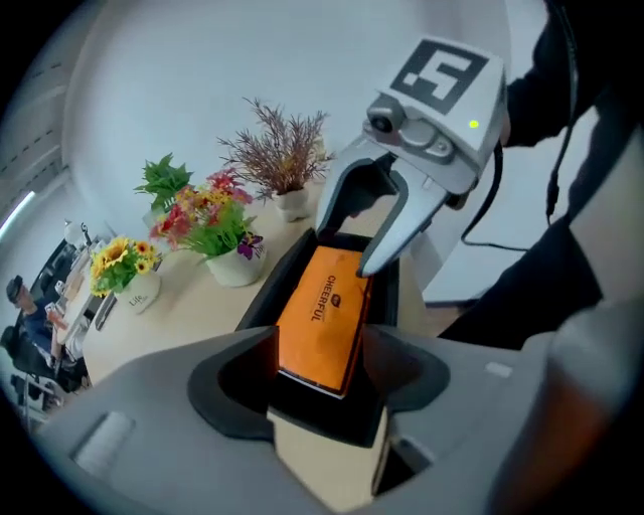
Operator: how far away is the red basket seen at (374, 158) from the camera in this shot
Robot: Not found
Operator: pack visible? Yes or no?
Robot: Yes
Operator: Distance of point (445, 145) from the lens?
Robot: 0.073 m
